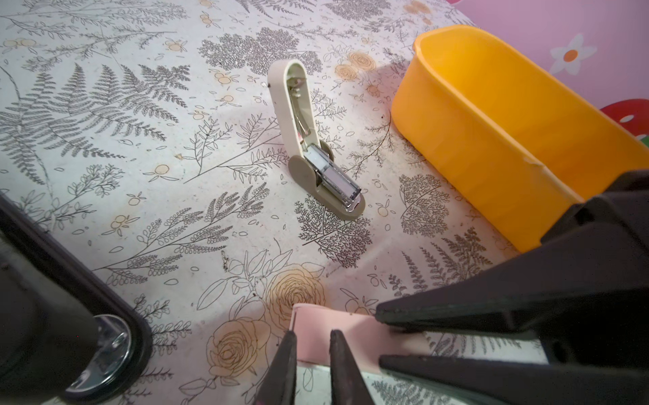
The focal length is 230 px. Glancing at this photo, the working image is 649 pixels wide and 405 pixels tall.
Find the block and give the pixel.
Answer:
(337, 323)

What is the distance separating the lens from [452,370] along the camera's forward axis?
0.239ft

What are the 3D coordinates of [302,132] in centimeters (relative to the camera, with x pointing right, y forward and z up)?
(-0.9, 15.8, 5.2)

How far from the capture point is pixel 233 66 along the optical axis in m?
0.230

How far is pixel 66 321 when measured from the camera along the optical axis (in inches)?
2.83

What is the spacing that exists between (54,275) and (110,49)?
195mm

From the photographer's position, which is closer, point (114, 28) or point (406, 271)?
point (406, 271)

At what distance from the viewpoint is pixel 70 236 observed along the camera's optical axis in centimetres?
13.1

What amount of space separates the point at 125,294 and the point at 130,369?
3.7 cm

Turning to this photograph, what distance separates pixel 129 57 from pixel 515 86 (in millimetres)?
401

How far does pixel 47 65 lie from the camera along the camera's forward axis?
0.179m

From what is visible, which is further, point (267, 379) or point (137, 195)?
point (137, 195)

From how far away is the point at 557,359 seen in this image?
3.82 inches

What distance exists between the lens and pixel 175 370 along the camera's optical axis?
4.53 inches

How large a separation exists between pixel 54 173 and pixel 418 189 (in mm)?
271

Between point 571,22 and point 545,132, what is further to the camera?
point 571,22

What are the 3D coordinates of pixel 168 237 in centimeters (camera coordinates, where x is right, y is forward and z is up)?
(-9.2, 14.3, -1.5)

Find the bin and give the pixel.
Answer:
(474,167)

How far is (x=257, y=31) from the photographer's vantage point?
0.269 metres

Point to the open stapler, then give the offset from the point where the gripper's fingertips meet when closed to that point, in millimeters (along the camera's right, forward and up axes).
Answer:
[281, 105], offset (-21, 51, 115)
